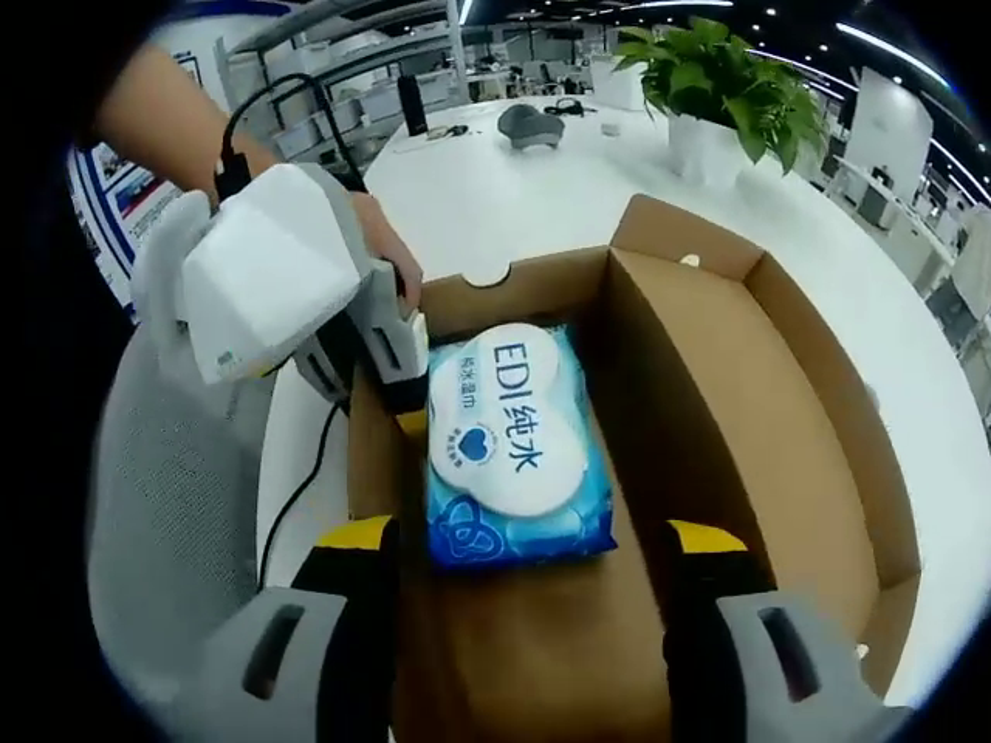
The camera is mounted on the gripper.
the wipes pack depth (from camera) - 14 centimetres
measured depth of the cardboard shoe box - 12 centimetres
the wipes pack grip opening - 8 centimetres
